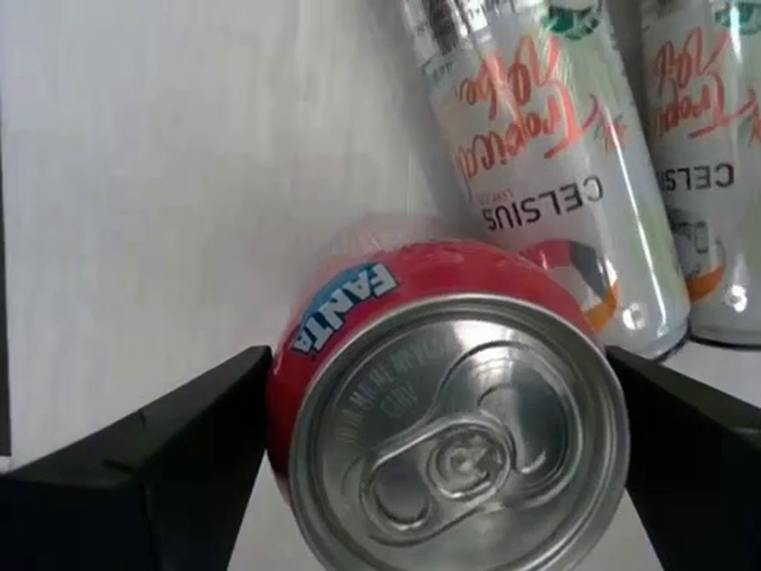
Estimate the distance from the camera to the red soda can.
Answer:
approx. 80 millimetres
